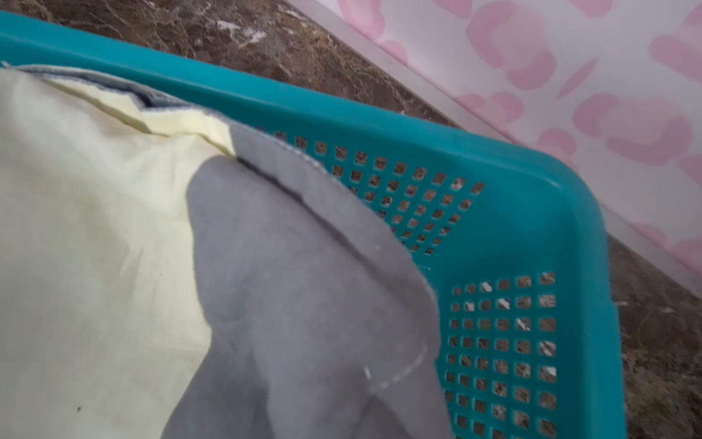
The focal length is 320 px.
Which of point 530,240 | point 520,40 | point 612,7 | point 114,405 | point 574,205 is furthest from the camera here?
point 520,40

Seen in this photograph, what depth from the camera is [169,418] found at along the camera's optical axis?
11.0 cm

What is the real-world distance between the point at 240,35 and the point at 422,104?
17.5 centimetres

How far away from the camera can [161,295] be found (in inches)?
4.68

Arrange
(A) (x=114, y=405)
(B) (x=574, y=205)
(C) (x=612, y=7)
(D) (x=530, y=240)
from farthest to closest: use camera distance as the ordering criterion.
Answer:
(C) (x=612, y=7), (D) (x=530, y=240), (B) (x=574, y=205), (A) (x=114, y=405)

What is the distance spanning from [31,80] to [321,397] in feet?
0.508

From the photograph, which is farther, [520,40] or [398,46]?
[398,46]

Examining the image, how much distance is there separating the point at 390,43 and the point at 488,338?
264mm

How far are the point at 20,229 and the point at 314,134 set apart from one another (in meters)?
0.121

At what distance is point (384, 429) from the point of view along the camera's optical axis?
0.076 meters

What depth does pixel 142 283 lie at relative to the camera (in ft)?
0.389

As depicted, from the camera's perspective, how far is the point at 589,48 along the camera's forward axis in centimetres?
22.8

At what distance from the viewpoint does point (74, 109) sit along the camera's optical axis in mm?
119

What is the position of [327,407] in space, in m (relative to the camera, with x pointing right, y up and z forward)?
(-0.006, -0.045, 0.078)

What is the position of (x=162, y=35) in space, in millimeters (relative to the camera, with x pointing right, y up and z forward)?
(-167, 151, 286)

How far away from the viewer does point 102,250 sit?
0.118 m

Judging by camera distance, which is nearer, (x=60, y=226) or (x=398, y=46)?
(x=60, y=226)

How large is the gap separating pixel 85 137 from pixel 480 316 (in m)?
0.213

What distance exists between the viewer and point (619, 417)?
0.405 feet

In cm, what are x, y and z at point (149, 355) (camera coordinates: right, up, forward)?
(-7.6, -4.8, 11.5)

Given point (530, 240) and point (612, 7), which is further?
point (612, 7)

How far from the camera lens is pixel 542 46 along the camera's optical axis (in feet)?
0.799

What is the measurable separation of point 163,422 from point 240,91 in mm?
128
